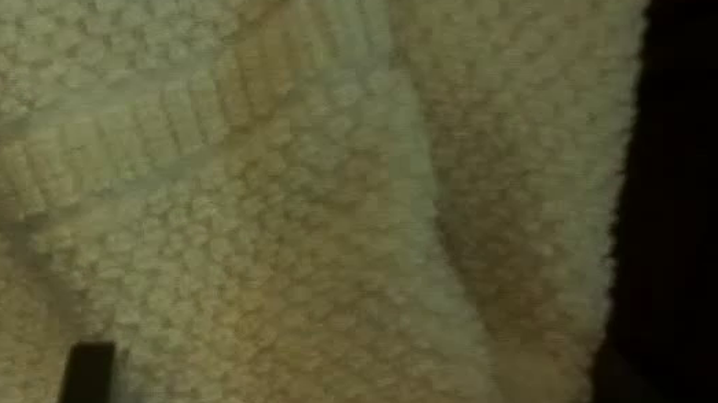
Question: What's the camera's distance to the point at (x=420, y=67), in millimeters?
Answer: 170

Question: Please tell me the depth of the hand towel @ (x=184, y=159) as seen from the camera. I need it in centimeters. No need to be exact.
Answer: 17

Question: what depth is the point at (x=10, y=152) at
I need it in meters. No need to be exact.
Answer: 0.16

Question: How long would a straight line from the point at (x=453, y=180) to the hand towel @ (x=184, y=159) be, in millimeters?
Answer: 45

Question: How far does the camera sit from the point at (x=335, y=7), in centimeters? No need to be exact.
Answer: 16

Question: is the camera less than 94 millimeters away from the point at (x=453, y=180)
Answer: no

